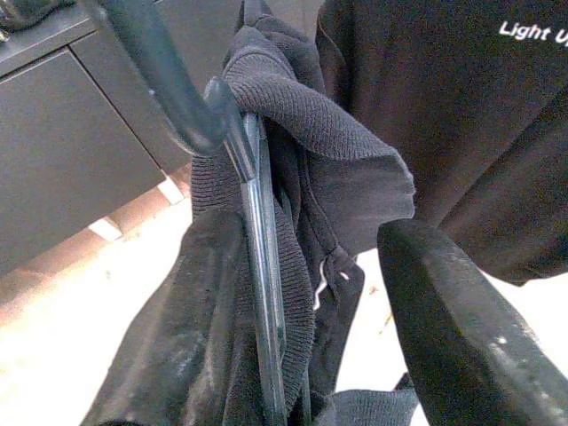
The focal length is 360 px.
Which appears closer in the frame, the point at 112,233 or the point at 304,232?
the point at 304,232

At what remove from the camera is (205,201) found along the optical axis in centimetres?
11.1

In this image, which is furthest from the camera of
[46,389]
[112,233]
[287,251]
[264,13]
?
[112,233]

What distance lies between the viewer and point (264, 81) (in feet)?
0.309

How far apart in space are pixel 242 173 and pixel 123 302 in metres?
0.931

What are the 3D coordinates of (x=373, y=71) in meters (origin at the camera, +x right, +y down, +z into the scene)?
(0.068, -0.113, 0.289)

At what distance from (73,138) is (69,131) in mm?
16

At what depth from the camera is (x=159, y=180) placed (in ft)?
2.554

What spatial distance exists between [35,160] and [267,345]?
2.113 feet

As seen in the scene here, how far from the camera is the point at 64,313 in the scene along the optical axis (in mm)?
899

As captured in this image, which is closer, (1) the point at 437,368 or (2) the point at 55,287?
(1) the point at 437,368

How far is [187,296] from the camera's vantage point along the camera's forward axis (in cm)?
6.3

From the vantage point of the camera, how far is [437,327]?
6.5 centimetres

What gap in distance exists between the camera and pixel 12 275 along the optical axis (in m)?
0.969

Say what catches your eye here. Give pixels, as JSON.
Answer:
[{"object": "dark knit garment", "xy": [265, 116]}, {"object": "thin dark hanger", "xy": [264, 293]}]

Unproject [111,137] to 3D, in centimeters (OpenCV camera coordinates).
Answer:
(-31.0, -13.1, 62.9)

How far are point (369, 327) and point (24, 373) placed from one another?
80.8cm

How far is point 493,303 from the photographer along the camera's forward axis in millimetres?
61
